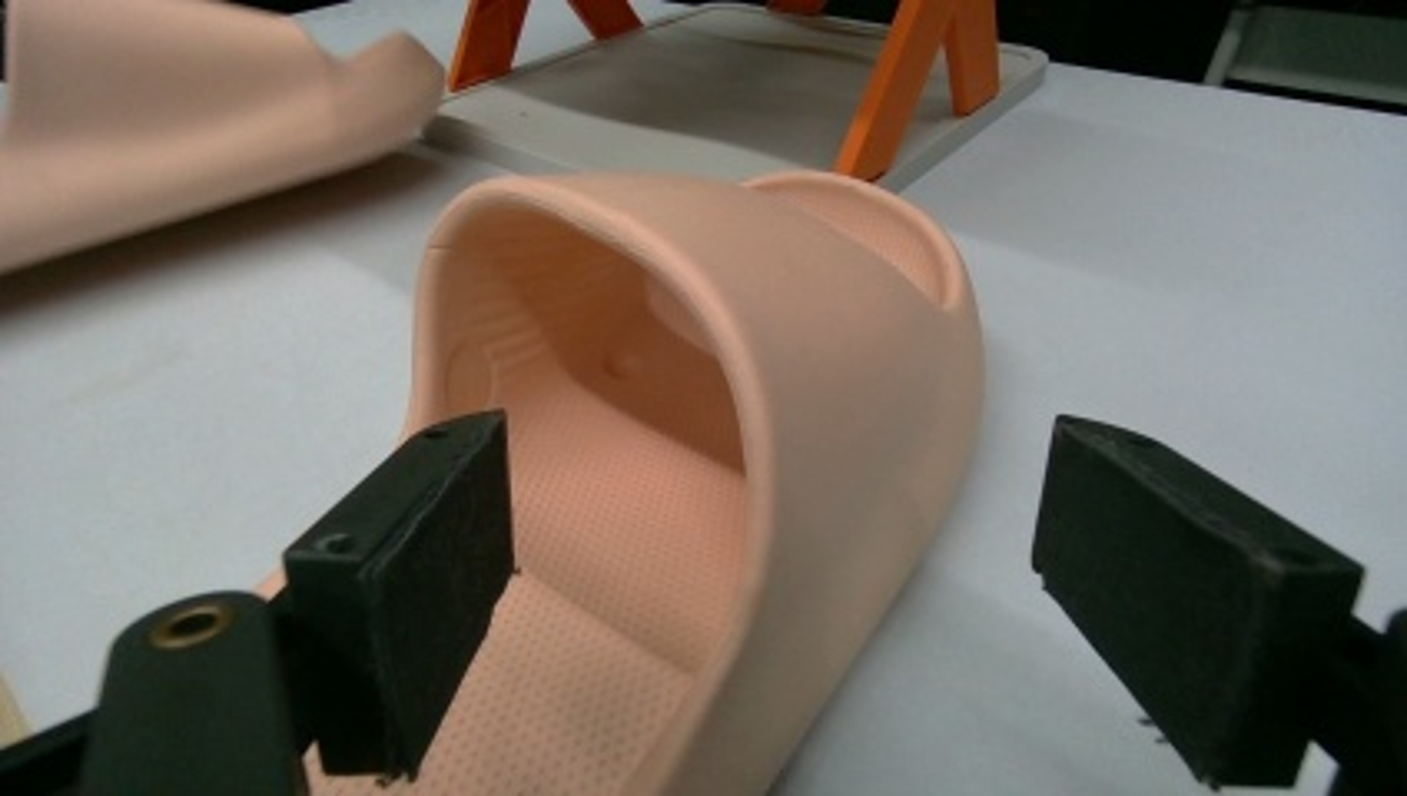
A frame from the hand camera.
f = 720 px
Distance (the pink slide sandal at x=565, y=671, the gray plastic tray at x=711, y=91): 0.317 m
